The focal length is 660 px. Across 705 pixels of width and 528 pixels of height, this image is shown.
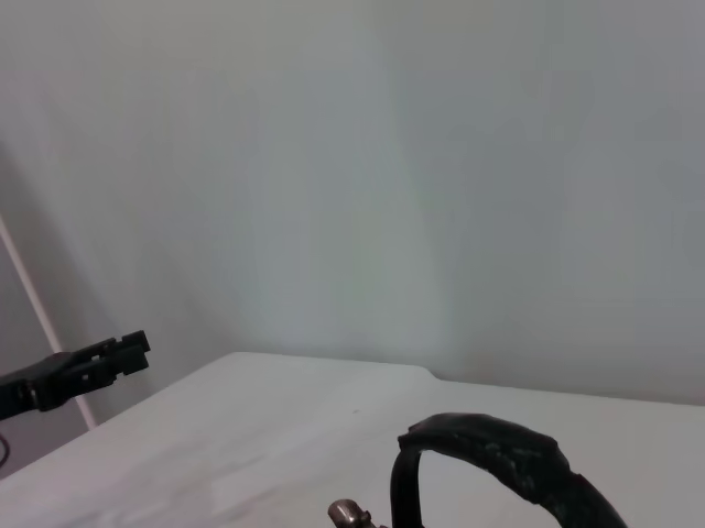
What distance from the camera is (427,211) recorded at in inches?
24.61

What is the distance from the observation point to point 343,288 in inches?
29.87

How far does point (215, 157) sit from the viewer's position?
83.2 cm

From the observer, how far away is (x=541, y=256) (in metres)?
0.56

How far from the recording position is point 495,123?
539 millimetres

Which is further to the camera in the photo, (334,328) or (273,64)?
(334,328)

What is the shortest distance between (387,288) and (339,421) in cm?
15.9

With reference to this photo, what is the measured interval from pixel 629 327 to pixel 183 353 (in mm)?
794

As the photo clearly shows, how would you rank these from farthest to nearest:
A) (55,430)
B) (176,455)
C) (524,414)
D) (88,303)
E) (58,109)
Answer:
1. (55,430)
2. (88,303)
3. (58,109)
4. (176,455)
5. (524,414)

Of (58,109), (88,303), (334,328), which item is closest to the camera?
(334,328)

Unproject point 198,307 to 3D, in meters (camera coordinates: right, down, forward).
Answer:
(-0.246, 0.064, 1.019)

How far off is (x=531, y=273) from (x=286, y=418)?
0.911 ft

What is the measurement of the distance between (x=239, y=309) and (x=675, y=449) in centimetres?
63.6

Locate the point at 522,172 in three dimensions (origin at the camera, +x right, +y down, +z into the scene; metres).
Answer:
(0.131, -0.075, 0.538)

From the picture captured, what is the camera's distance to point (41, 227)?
135.2 cm

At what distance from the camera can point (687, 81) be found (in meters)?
0.43

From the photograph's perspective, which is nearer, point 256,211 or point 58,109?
point 256,211

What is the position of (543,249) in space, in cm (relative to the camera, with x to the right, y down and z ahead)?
(15.1, -1.4, 55.2)

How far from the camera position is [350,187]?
68.5 centimetres

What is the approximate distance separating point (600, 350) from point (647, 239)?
11.0cm

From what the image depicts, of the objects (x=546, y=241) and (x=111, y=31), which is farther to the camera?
(x=111, y=31)

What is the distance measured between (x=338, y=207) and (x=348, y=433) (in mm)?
244

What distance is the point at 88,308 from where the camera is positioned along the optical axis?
1351mm
